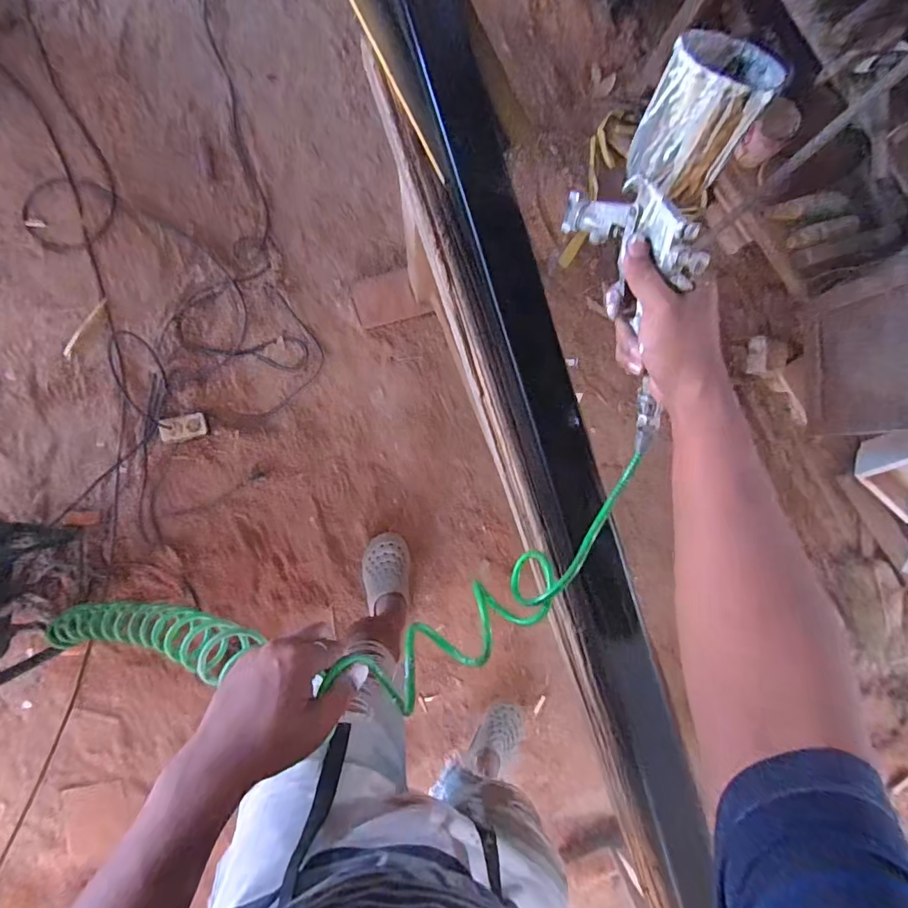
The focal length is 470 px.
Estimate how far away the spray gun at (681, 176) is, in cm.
40.0
